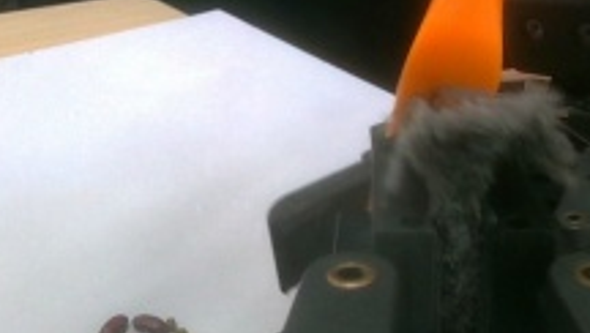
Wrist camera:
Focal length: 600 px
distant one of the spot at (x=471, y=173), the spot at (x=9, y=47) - The spot at (x=9, y=47)
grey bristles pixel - (x=471, y=186)
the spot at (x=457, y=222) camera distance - 84 mm
